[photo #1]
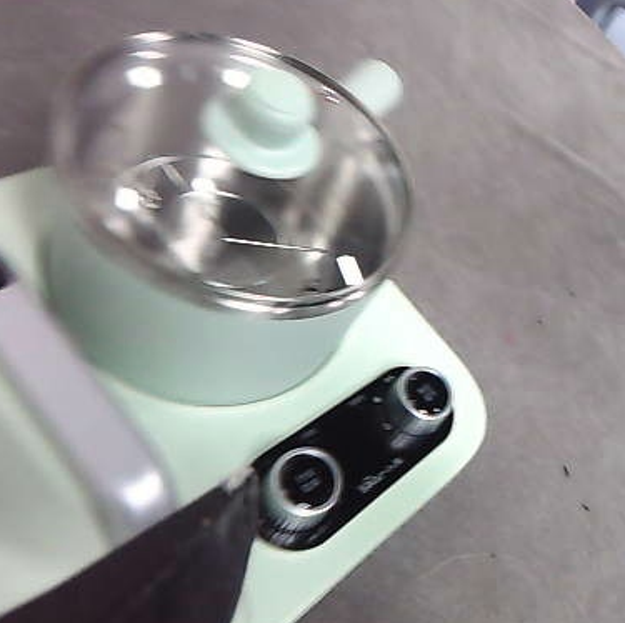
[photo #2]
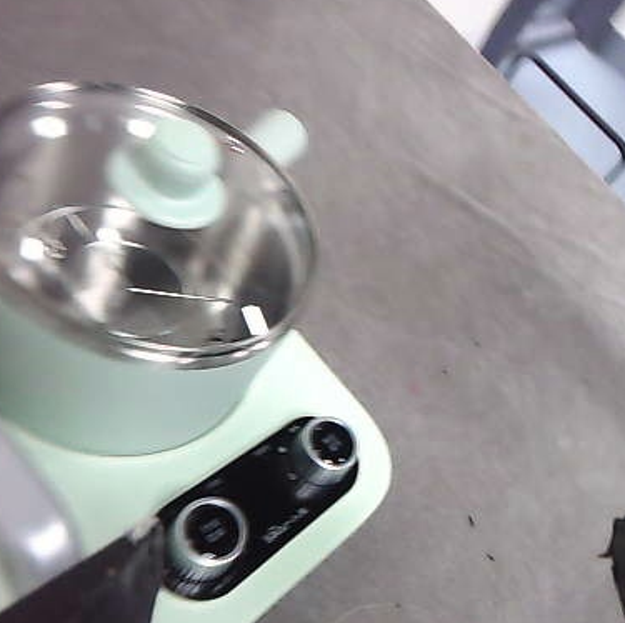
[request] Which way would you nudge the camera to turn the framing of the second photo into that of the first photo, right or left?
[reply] left
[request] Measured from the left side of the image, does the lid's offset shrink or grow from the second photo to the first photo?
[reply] grow
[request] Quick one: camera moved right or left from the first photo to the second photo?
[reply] right
